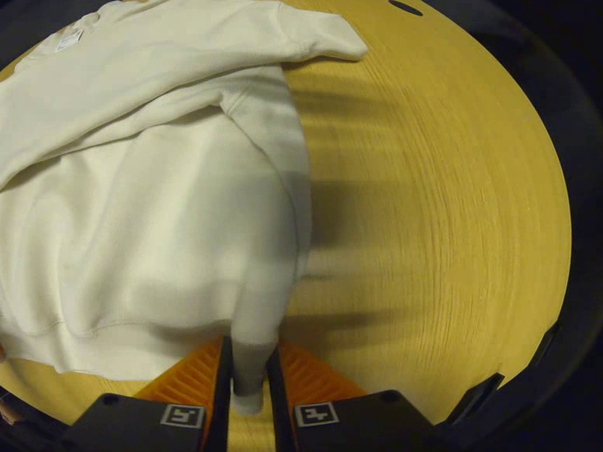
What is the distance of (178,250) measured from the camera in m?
0.117

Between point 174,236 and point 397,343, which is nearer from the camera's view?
point 174,236

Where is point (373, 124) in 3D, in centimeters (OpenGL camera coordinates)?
(5.1, 7.5, -14.9)

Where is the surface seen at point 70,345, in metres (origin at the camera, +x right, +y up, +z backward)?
(-0.160, -0.100, -0.099)

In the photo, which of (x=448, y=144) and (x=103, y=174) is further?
(x=448, y=144)

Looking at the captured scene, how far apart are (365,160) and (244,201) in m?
0.079

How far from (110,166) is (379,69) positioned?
0.707ft

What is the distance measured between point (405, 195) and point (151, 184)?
151 millimetres

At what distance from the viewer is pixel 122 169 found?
11.5 centimetres

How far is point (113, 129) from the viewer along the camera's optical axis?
0.367 ft

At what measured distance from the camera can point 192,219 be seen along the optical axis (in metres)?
0.120

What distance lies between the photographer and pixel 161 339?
0.113 meters

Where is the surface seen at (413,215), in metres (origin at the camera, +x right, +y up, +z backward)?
(0.072, 0.007, -0.147)

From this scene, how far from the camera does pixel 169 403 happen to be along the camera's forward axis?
0.055 m

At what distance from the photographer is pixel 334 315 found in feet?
0.446

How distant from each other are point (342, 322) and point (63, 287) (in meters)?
0.174

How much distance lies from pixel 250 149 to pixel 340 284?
99 mm

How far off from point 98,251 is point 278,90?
0.151 m

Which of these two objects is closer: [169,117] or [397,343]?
[169,117]

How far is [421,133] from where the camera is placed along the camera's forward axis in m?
0.154

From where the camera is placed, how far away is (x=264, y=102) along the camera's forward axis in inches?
4.90
